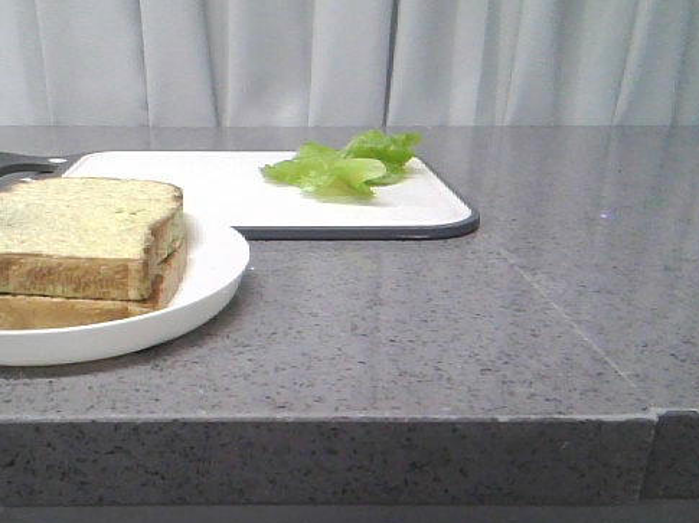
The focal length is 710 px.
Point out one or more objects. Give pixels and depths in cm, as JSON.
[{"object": "green lettuce leaf", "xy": [352, 170], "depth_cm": 48.4}, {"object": "white round plate", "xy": [216, 260], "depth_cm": 39.8}]
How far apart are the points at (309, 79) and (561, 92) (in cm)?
30.8
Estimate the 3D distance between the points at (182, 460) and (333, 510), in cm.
7.5
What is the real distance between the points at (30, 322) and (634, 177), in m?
0.813
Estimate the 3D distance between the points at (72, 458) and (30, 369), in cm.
4.5
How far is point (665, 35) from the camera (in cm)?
80.3
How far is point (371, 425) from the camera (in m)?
0.259
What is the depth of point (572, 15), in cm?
84.2
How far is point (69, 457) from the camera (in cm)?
26.4
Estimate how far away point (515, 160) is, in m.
0.856
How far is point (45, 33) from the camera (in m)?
0.801
